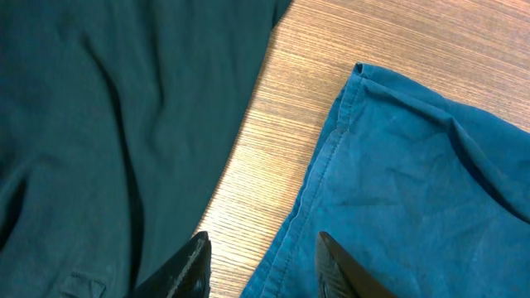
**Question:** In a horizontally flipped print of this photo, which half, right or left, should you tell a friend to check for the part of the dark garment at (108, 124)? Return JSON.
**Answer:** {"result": "right"}

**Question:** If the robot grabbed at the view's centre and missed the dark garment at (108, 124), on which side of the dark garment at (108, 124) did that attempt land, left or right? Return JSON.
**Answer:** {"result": "right"}

